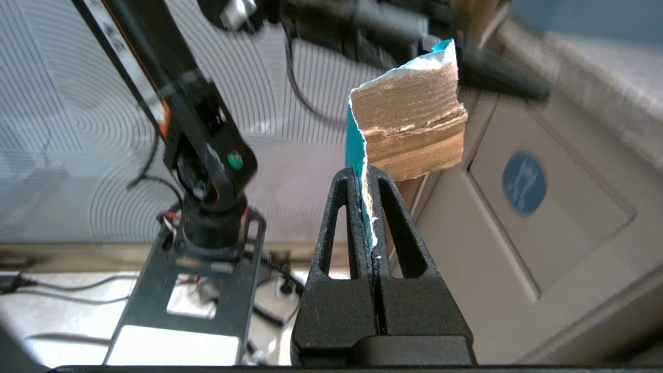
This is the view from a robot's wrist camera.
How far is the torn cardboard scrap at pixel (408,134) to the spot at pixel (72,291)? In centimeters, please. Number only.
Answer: 125.7
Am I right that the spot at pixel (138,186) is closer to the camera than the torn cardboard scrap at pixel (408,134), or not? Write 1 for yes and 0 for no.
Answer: 0
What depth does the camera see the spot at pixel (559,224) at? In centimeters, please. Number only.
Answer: 48.2
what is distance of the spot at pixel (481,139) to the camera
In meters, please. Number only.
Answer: 0.666
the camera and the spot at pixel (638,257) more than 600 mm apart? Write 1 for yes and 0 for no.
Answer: 0
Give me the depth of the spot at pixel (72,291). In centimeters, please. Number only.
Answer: 101.8
